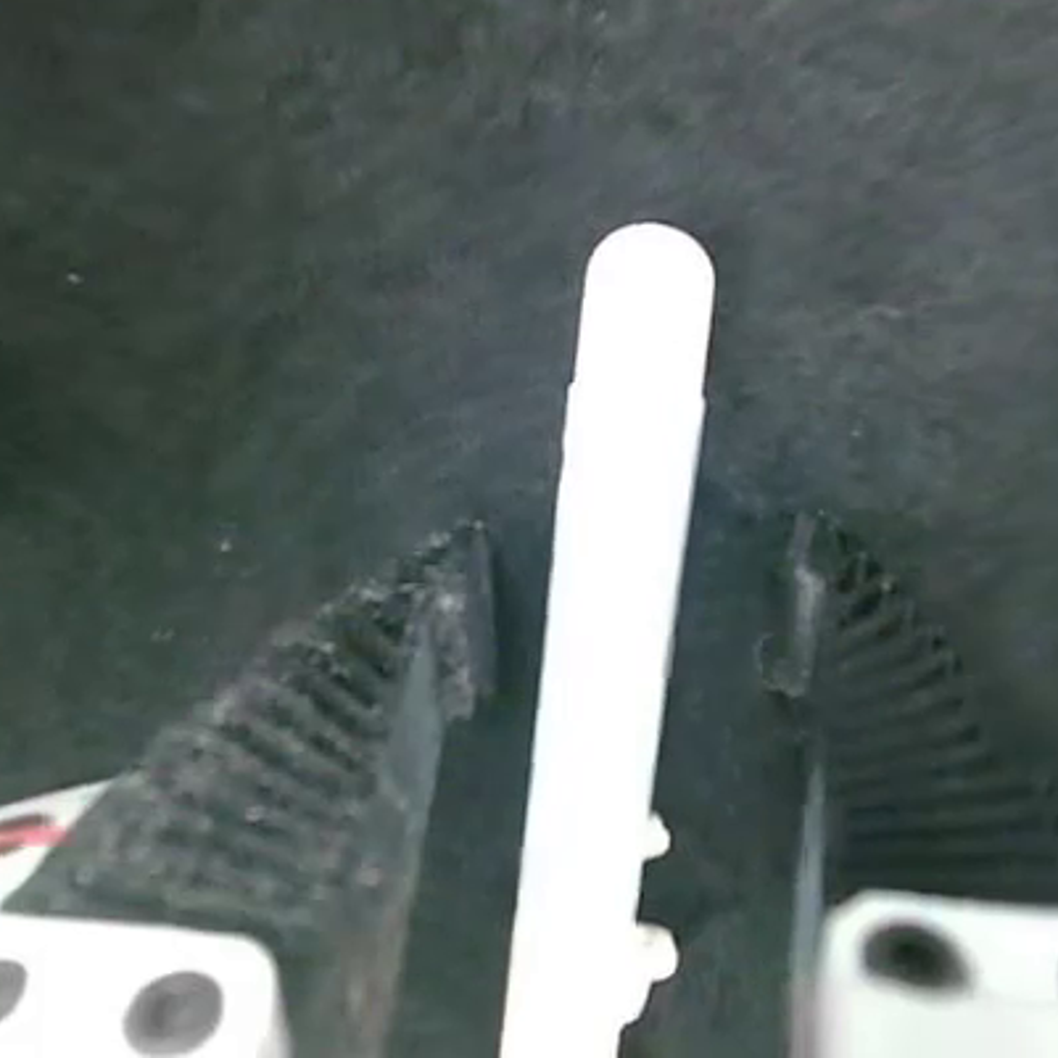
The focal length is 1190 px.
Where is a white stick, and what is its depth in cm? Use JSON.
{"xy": [621, 558], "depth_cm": 11.4}
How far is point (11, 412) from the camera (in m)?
0.12
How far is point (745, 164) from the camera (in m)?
0.12
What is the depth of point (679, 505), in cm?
11.7
